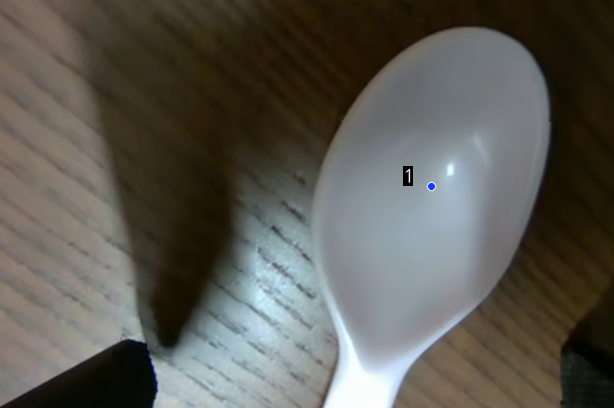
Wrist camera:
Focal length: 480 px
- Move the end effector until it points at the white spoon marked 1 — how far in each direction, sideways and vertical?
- 13 millimeters to the right, 40 millimeters up
